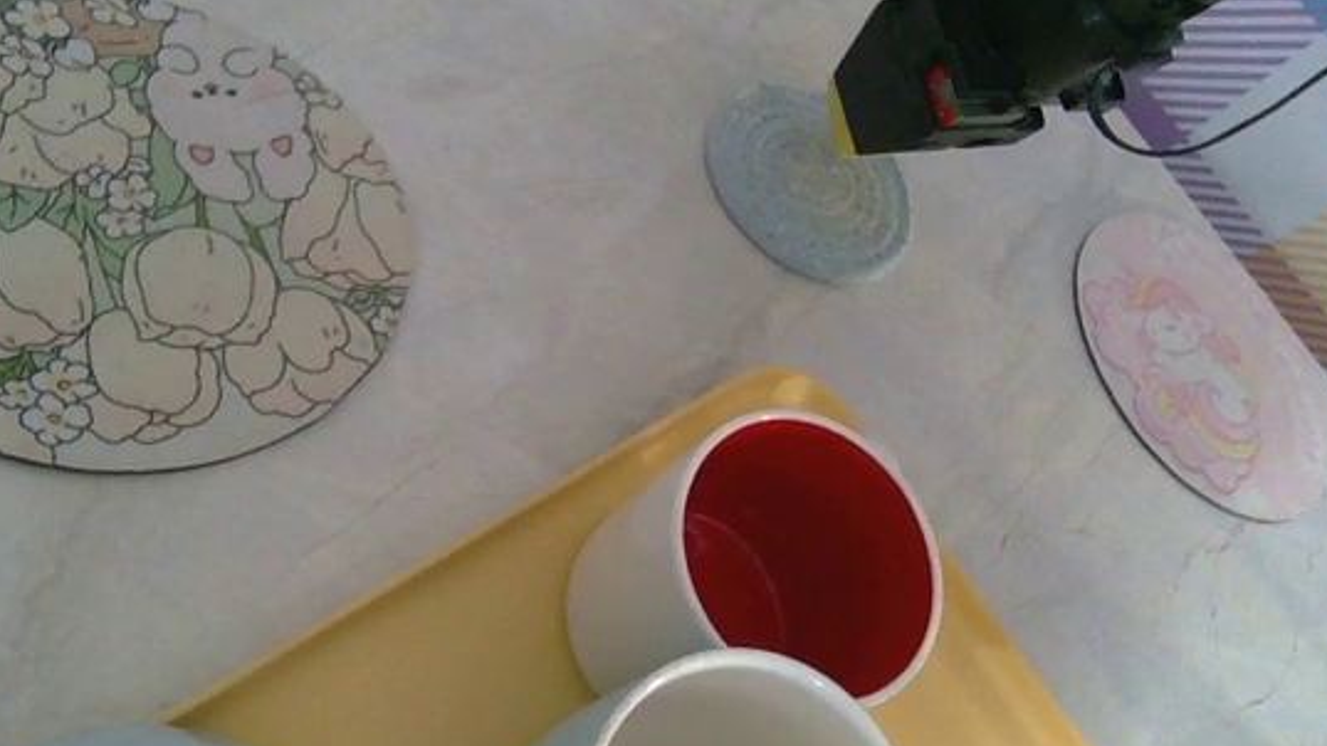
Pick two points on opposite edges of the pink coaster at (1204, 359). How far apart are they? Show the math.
Actual size ≈ 18.3 cm
Edges: (1097, 224), (1306, 509)
Size in pixels = √((1306 − 1097)² + (509 − 224)²) = 353 px
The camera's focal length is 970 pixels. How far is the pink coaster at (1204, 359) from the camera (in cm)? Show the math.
Depth = focal length × actual size ÷ size in pixels = 970 × 18.3 ÷ 353 = 50.3 cm
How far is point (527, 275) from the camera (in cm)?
35.9
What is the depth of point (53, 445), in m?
0.269
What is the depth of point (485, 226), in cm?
35.9
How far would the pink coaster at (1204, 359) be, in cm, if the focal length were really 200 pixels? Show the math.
Depth = focal length × actual size ÷ size in pixels = 200 × 18.3 ÷ 353 = 10.4 cm
